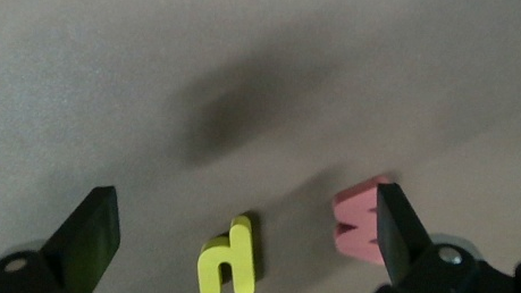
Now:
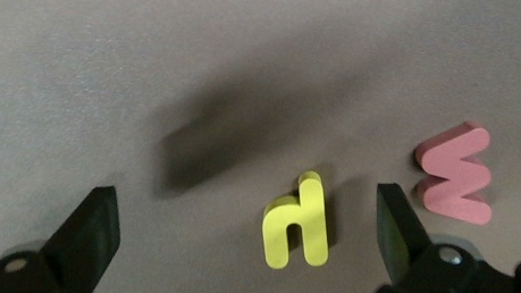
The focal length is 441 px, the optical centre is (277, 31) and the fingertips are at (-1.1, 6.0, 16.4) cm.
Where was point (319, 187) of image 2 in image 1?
[247, 233]
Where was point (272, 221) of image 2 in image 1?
[206, 260]
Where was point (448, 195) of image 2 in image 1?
[357, 240]
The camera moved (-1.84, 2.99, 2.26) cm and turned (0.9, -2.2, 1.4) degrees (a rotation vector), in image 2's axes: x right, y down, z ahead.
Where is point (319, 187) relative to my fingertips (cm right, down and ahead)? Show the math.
Match in image 1: (247, 233)
Lens distortion: small
Corrected for the turn = (247, 233) rotated by (-0.9, 2.2, -1.4) degrees = (269, 242)
Disparity in y = 242 - 187 = 55 px
Pixels from centre = 242 - 31 = 211 px
Depth = (focal length * move down - pixels from centre * move ahead) / disparity = (441 * 2.99 - 211 * 2.26) / 55 = (1318.59 - 476.86) / 55 = 841.73 / 55 = 15.3 cm
Right of the camera = (x - centre x) * depth / focal length = (319 - 277) * 15.3 / 441 = 1.5 cm
Down from the camera = (y - centre y) * depth / focal length = (187 - 31) * 15.3 / 441 = 5.4 cm
From the fingertips = (right, down, depth) - fingertips = (1.5, 5.4, 15.3) - (-1.1, 6.0, 16.4) = (2.6, -0.6, -1.1) cm
Between the fingers? maybe
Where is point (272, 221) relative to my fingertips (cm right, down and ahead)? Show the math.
Match in image 1: (206, 260)
Lens distortion: small
Corrected for the turn = (206, 260) rotated by (-0.9, 2.2, -1.4) degrees = (228, 269)
Disparity in y = 269 - 221 = 48 px
Pixels from centre = 269 - 31 = 238 px
Depth = (focal length * move down - pixels from centre * move ahead) / disparity = (441 * 2.99 - 238 * 2.26) / 48 = (1318.59 - 537.88) / 48 = 780.71 / 48 = 16.3 cm
Right of the camera = (x - centre x) * depth / focal length = (272 - 277) * 16.3 / 441 = -0.2 cm
Down from the camera = (y - centre y) * depth / focal length = (221 - 31) * 16.3 / 441 = 7.0 cm
From the fingertips = (right, down, depth) - fingertips = (-0.2, 7.0, 16.3) - (-1.1, 6.0, 16.4) = (0.9, 1.0, -0.1) cm
Between the fingers? maybe
